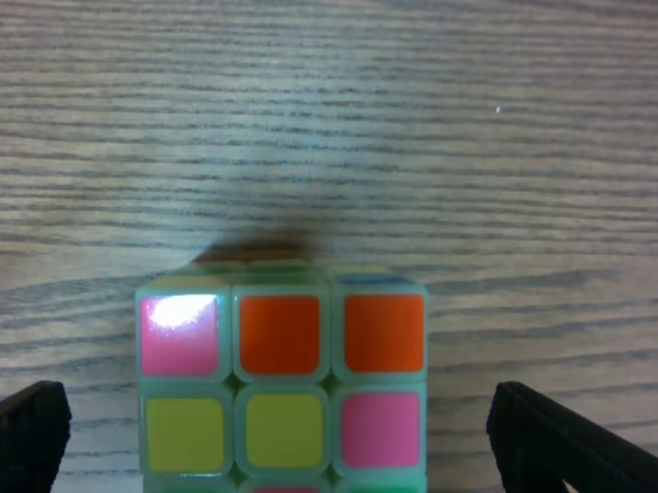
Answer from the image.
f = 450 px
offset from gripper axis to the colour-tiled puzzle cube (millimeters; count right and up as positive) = (2, 19)
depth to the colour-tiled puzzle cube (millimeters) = 83
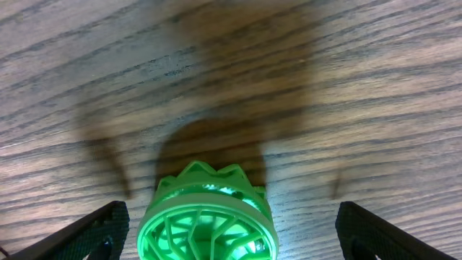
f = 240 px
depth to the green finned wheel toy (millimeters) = 77
